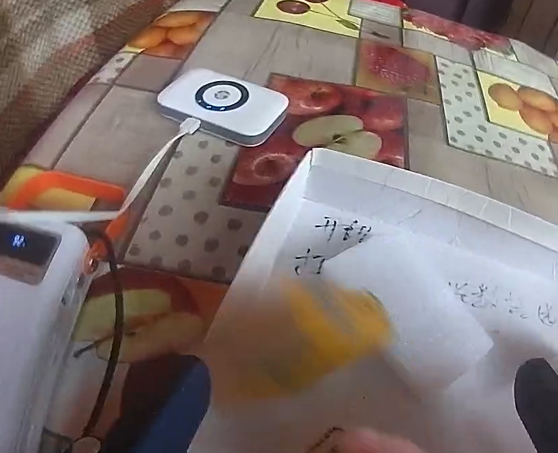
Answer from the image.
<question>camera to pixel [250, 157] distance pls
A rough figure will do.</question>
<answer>30 cm or so.</answer>
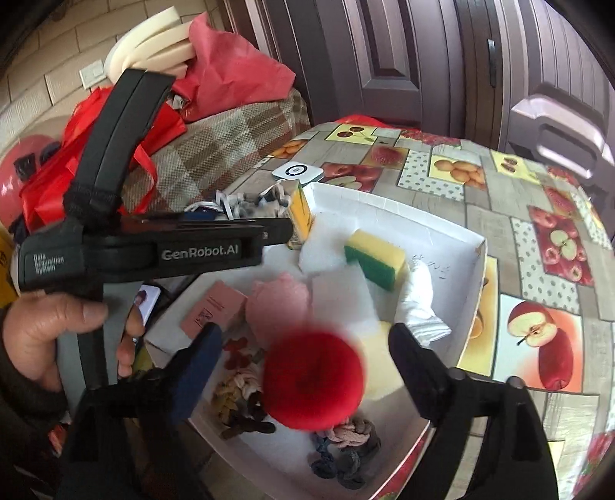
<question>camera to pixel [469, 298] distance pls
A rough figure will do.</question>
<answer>19 cm or so.</answer>
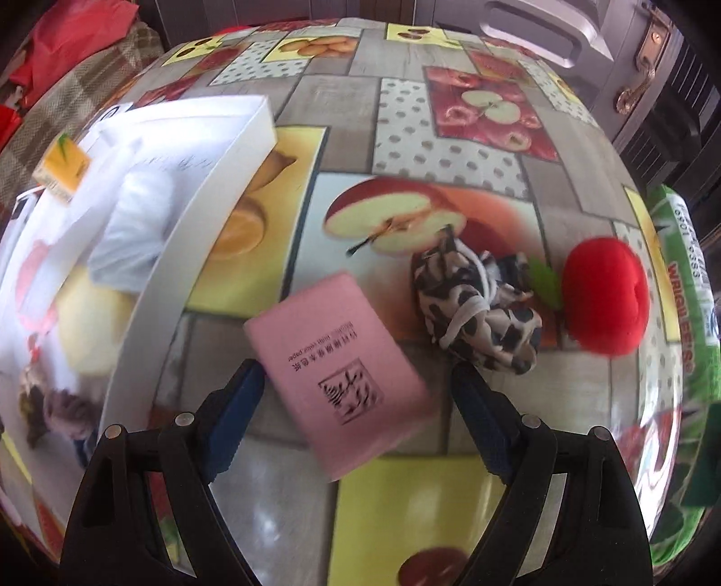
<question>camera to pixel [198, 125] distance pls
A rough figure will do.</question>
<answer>17 cm or so.</answer>
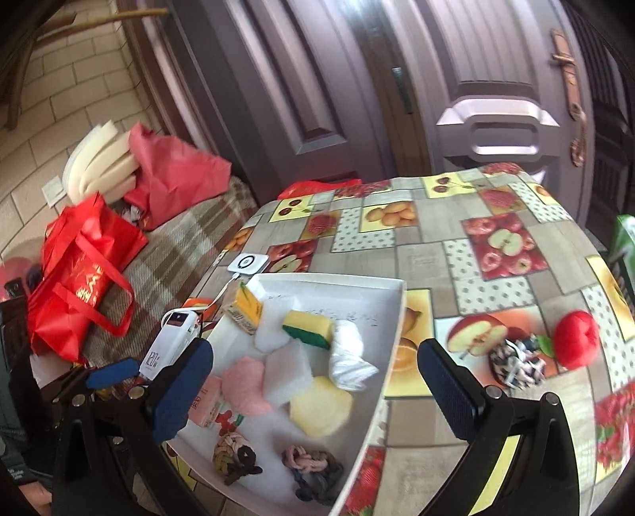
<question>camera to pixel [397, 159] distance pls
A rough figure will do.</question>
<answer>66 cm or so.</answer>
